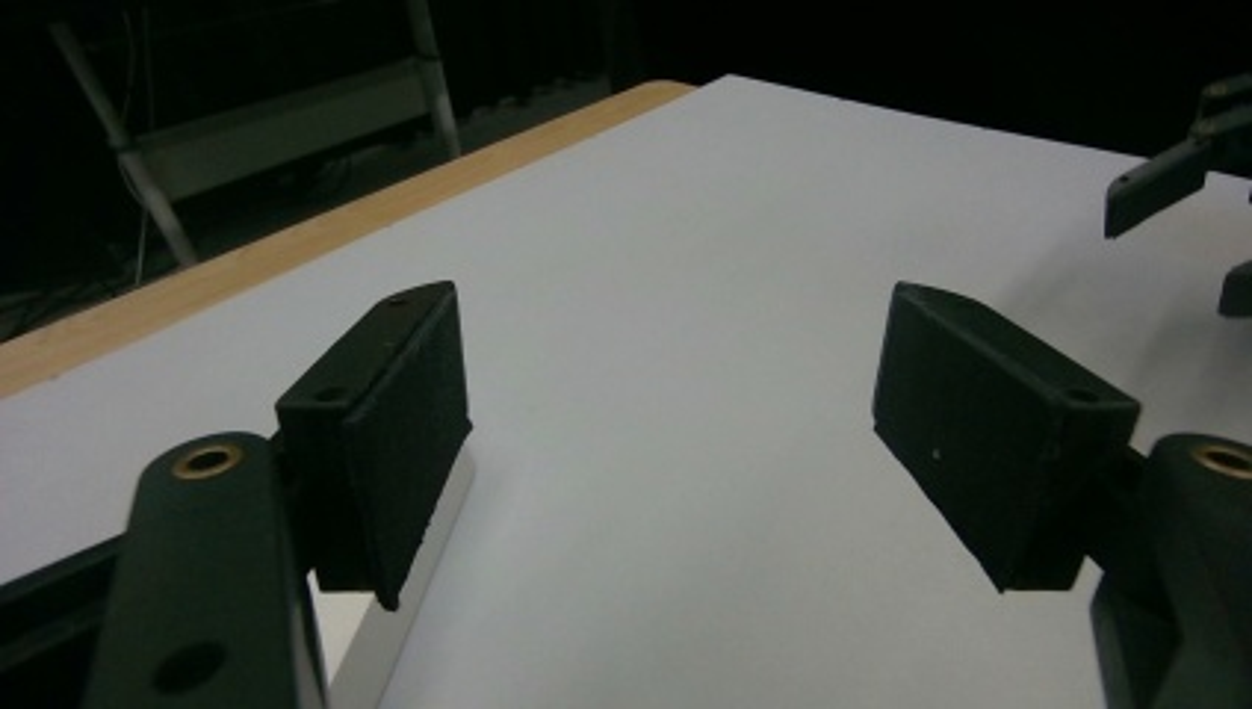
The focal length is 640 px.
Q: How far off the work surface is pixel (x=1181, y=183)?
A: 9.1 centimetres
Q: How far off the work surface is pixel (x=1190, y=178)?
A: 9.2 centimetres
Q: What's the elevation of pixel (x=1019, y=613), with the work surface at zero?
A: 0.0 centimetres
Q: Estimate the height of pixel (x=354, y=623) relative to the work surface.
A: 3.1 centimetres
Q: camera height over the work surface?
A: 21.3 centimetres
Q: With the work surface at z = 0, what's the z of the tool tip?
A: 13.9 centimetres
